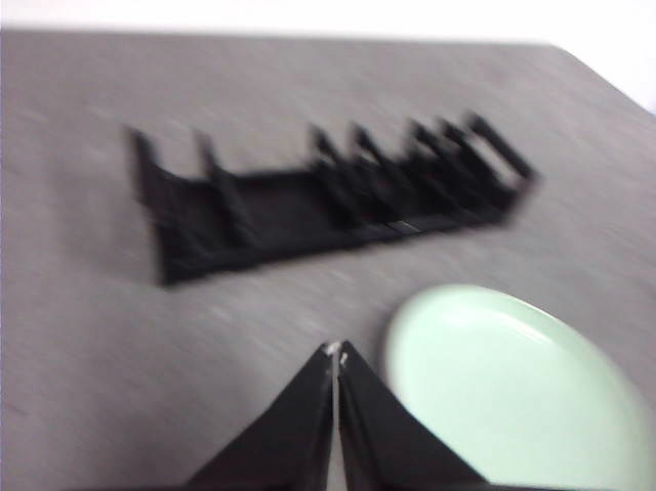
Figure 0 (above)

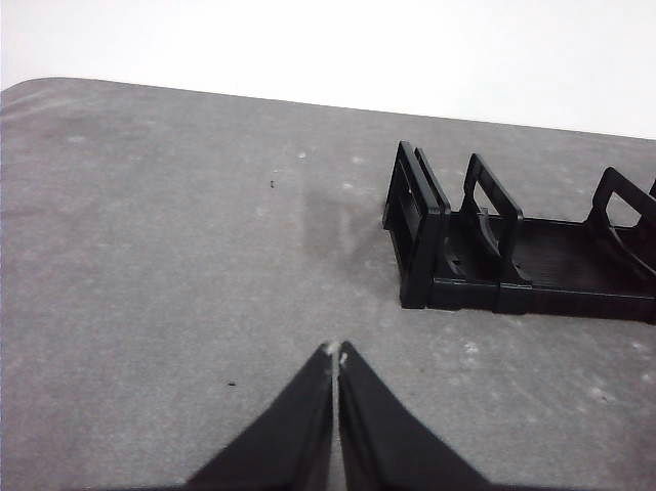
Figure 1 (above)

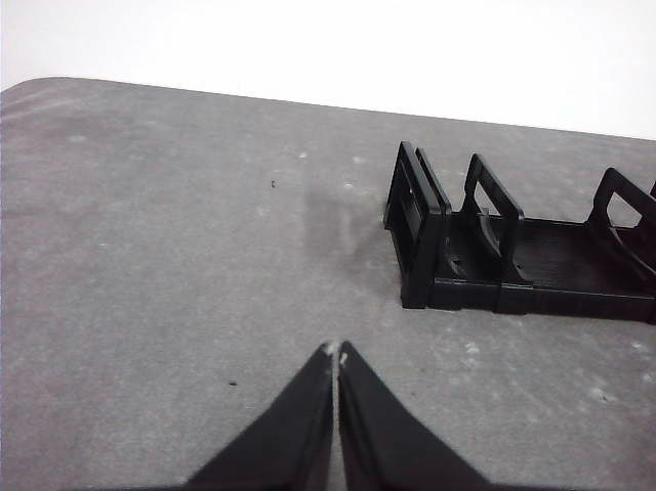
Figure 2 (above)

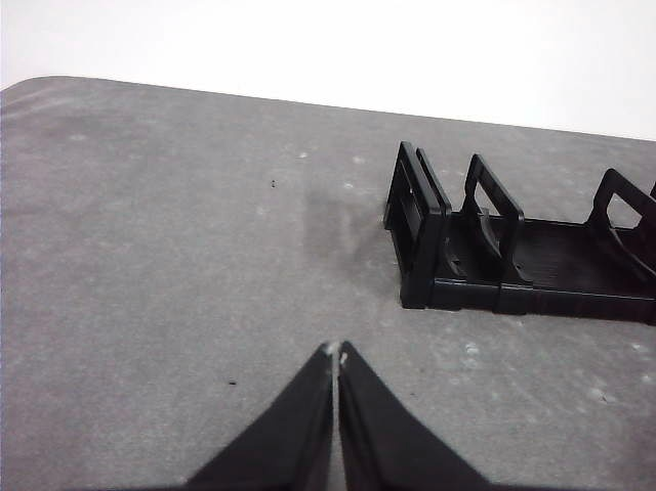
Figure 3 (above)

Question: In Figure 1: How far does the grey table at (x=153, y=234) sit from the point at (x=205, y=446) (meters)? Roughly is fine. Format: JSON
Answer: {"estimate_m": 0.19}

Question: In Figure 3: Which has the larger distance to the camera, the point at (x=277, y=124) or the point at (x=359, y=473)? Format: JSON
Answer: {"estimate": "point at (x=277, y=124)"}

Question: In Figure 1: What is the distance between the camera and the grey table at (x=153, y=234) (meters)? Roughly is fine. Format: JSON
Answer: {"estimate_m": 0.37}

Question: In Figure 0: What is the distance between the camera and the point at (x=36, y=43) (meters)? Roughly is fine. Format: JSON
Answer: {"estimate_m": 0.61}

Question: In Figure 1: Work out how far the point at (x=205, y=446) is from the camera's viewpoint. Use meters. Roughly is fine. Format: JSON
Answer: {"estimate_m": 0.22}

